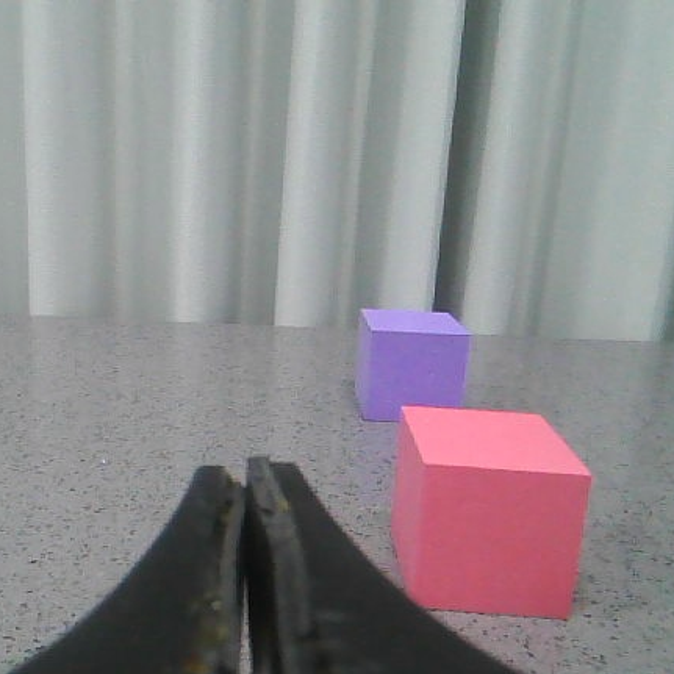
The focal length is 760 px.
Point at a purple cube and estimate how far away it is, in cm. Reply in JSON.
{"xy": [413, 351], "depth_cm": 47.6}
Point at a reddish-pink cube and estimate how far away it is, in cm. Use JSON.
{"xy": [493, 485], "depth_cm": 28.2}
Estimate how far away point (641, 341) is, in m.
0.715
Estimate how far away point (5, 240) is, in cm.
74.8
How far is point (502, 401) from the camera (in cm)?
53.5
